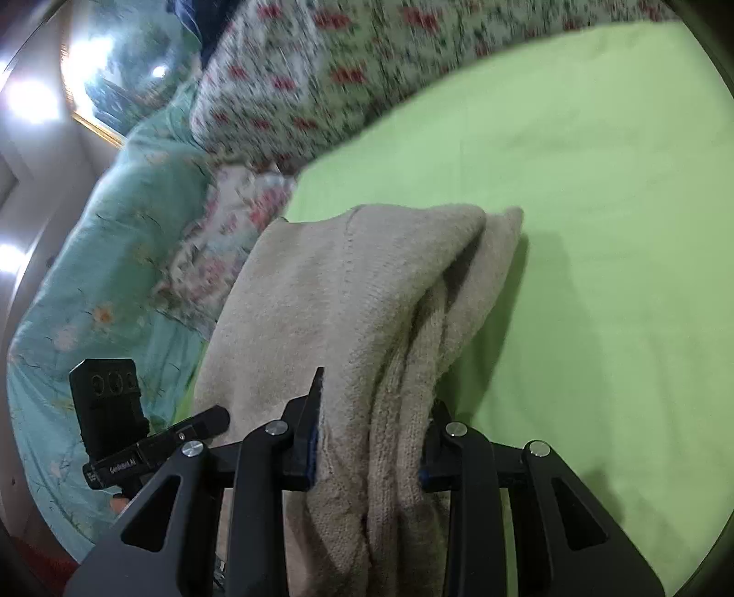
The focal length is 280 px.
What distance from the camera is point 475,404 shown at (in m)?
0.13

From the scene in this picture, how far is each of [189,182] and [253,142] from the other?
0.649 feet

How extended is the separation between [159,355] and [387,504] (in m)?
0.67

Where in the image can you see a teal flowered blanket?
[114,253]

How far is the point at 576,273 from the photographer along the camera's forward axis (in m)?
0.12

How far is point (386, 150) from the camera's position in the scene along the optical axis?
328 millimetres

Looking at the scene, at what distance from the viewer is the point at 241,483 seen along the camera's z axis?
0.181ft

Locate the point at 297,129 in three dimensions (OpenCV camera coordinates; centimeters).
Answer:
(-12.9, -33.1, 45.4)

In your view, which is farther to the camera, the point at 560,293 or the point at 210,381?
the point at 210,381

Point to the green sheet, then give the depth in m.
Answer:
(596, 230), 0.116 m

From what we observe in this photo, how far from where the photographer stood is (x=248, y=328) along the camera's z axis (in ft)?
0.59

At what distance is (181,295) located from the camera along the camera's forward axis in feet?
1.87

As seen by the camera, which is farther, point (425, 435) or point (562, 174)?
point (562, 174)

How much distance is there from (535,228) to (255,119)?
0.55m

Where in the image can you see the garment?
(348, 285)

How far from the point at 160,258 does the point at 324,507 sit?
0.69 m

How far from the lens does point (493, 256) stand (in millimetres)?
122

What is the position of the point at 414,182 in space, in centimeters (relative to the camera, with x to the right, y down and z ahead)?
(4.9, -12.2, 26.3)

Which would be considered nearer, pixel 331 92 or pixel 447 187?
pixel 447 187

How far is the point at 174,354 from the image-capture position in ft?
1.84
